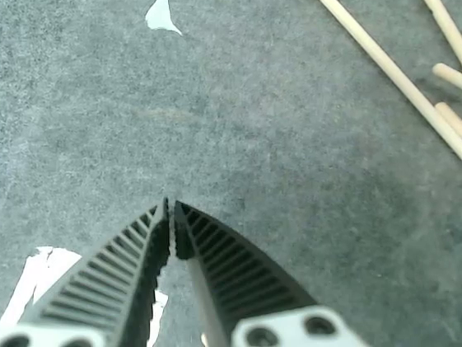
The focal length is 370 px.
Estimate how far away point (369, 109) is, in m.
0.186
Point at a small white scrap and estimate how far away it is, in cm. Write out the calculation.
Pixel: (161, 15)
Edges: (147, 25), (170, 16)
Size in pixels = √((170 - 147)² + (25 - 16)²) = 25 px
Real size ≈ 1.3 cm
Depth = focal length · real size / size in pixels = 370 · 1.3 / 25 = 19.2 cm
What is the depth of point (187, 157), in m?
0.188
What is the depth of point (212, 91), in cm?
19.3
